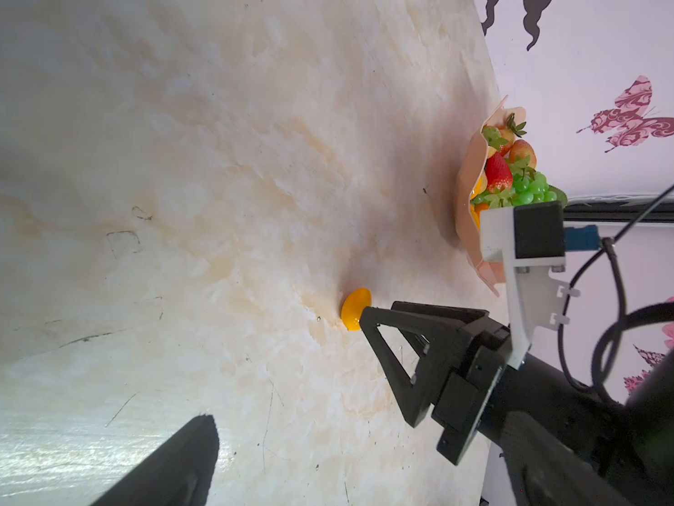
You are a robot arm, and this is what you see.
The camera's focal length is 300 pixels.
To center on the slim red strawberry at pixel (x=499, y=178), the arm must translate right.
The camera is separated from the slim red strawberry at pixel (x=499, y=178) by 40 centimetres.
